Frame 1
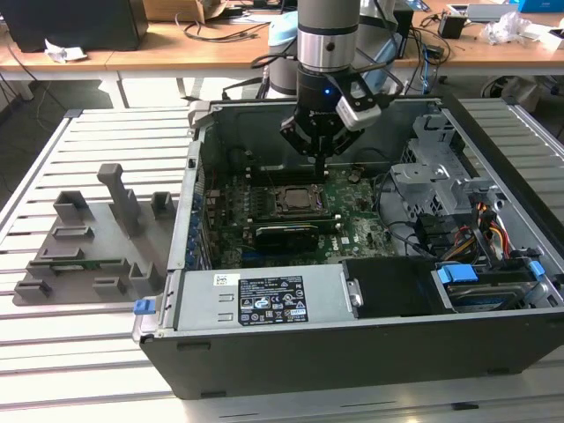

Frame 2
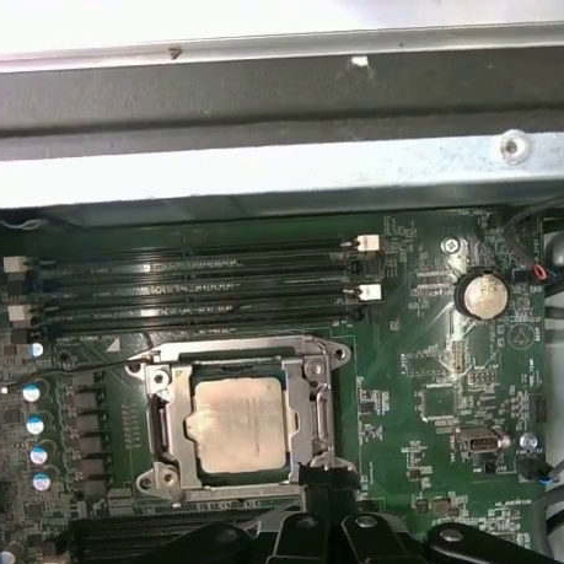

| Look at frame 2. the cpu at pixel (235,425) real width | 4.5 cm. |
